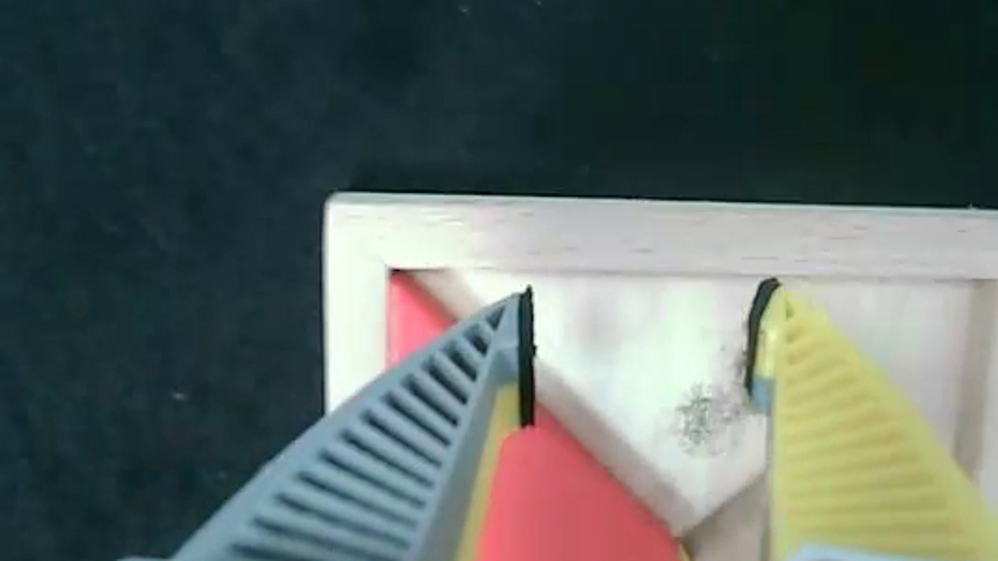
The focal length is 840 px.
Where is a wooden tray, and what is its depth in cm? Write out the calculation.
Location: (643, 285)
Edges: (684, 532), (693, 203)
Size in the image = √((693 − 684)² + (532 − 203)²) = 329 px
Real size ≈ 5.7 cm
Distance = focal length × real size ÷ size in the image = 840 × 5.7 ÷ 329 = 14.6 cm
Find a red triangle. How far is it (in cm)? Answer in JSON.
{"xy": [575, 550], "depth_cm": 13.8}
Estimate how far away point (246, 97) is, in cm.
12.6
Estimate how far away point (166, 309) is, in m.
0.130
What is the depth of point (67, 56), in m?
0.123
